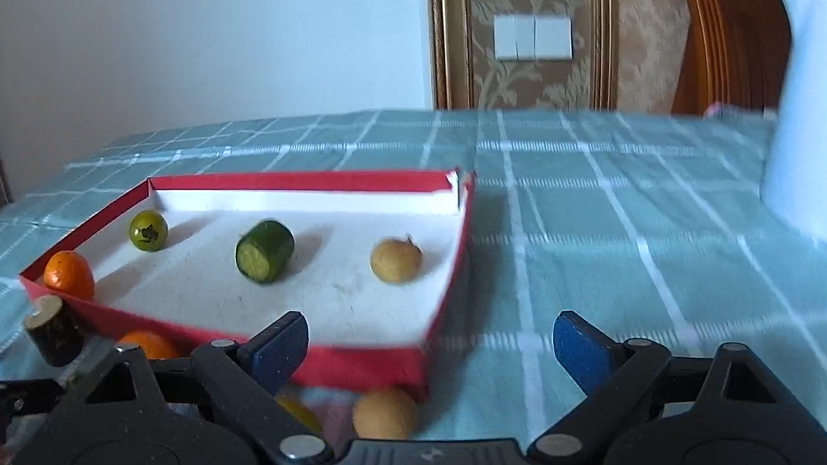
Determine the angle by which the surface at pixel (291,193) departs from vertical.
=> 19 degrees.
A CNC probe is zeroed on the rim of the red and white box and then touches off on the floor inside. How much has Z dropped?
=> 31mm.
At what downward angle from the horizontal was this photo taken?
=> 29 degrees.
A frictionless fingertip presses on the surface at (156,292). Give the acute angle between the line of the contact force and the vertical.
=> 1 degree.
